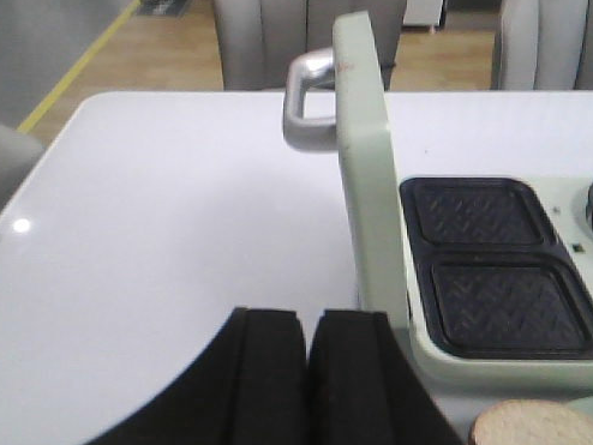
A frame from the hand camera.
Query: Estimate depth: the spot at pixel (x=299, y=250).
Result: approximately 0.629 m
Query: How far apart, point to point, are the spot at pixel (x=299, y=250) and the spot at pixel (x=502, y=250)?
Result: approximately 0.208 m
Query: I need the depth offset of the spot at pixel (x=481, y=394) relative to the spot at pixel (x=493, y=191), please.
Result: approximately -0.132 m
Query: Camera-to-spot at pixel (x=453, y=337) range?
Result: approximately 0.452 m
